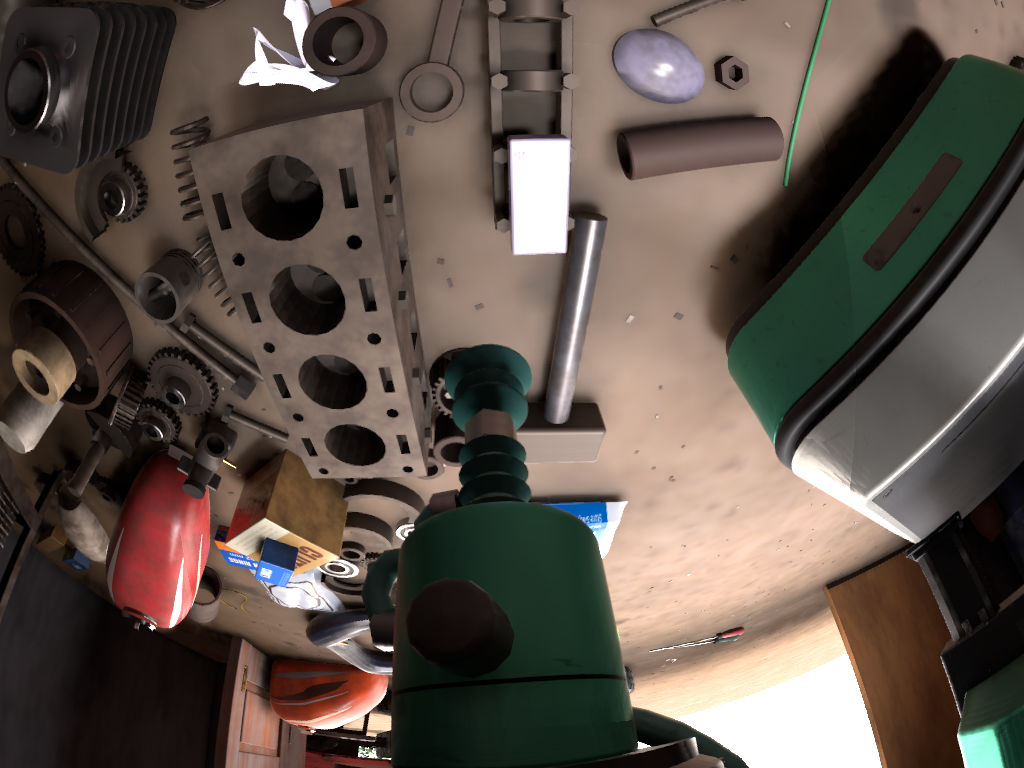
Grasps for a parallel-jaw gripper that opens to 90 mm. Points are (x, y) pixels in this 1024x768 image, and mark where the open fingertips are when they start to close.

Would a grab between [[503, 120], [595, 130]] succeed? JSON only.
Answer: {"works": false, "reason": "off_balance"}

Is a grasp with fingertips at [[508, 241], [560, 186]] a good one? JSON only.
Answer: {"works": false, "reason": "finger_hits_object"}

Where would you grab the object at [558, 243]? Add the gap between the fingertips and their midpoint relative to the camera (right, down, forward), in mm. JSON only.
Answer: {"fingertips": [[492, 188], [575, 187]], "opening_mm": 62, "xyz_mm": [16, -145, 300]}

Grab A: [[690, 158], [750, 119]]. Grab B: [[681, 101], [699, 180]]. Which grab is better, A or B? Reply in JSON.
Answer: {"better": "B", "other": "too_narrow"}

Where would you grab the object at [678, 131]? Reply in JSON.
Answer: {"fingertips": [[692, 107], [699, 172]]}

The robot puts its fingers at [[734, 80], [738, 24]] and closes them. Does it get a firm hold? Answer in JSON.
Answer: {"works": false, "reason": "finger_hits_object"}

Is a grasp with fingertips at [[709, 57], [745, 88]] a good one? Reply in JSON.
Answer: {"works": true}

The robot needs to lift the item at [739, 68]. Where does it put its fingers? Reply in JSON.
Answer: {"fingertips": [[727, 100], [729, 43]]}

